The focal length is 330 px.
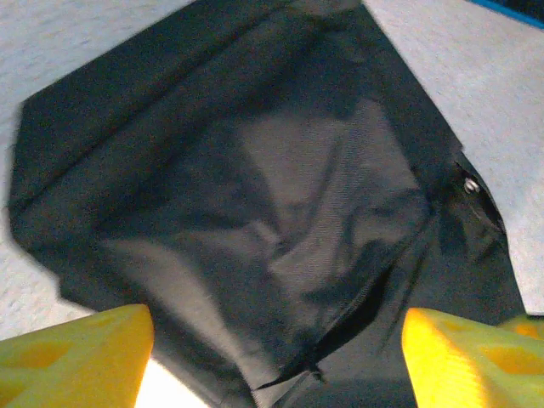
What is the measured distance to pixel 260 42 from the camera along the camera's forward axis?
24.0 cm

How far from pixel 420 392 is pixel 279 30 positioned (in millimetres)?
246

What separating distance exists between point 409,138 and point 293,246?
142 millimetres

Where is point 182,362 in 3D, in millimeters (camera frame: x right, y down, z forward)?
(-59, 105, 216)

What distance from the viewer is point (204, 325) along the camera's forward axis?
0.21m

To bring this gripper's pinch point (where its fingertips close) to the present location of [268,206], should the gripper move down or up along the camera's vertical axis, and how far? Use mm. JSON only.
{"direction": "up", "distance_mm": 33}

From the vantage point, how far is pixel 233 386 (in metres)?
0.22

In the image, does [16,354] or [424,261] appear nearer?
[16,354]

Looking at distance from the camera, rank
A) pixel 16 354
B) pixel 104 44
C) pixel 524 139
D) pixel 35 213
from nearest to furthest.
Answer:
pixel 16 354 → pixel 35 213 → pixel 104 44 → pixel 524 139

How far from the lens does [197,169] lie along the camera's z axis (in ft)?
0.68

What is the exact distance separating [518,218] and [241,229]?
0.45 meters

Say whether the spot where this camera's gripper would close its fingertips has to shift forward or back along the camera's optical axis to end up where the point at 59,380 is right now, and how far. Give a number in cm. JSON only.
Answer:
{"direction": "back", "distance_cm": 3.6}

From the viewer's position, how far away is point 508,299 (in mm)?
327

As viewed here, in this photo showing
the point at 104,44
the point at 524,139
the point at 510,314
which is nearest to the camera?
the point at 104,44

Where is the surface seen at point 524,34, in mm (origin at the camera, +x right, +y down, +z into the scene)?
(420, -282, 546)

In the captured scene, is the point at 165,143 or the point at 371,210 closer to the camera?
the point at 165,143

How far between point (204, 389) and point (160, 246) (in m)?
0.10

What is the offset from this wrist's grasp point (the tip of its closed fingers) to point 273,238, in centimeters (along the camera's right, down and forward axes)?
(0.0, -1.1, 12.5)

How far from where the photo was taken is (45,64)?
247mm

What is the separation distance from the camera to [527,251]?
0.46m

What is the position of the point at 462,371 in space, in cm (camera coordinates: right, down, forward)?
(3.8, 3.4, 6.6)

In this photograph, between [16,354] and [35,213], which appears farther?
[35,213]

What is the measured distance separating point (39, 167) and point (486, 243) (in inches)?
14.80

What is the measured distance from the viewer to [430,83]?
16.82 inches

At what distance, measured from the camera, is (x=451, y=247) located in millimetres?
310

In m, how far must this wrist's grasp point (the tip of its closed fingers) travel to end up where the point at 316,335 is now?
0.14

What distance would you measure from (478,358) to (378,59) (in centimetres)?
26.1
